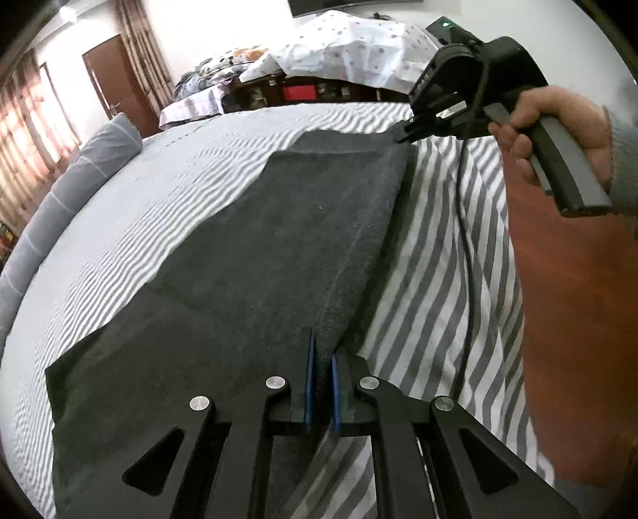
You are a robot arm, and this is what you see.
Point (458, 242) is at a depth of 18.2 centimetres.
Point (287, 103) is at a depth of 136.8 centimetres.
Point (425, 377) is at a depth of 12.9 centimetres.
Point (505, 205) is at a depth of 20.0 centimetres.
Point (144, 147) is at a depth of 75.9 centimetres.
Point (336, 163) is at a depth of 25.5 centimetres.
